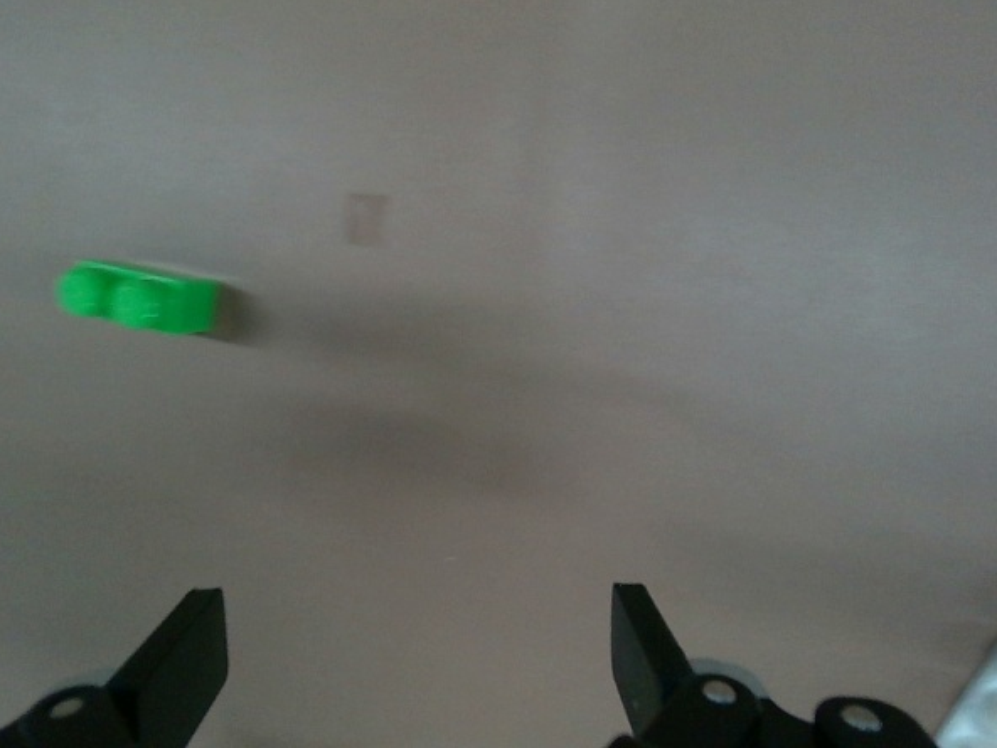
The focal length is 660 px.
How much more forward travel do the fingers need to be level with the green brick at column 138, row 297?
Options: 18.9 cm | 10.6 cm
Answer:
18.9 cm
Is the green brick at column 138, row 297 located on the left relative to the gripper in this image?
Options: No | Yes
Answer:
Yes
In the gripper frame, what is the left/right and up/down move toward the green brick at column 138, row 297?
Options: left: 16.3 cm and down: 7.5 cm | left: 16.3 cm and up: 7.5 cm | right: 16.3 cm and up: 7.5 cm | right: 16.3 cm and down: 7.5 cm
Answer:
left: 16.3 cm and up: 7.5 cm
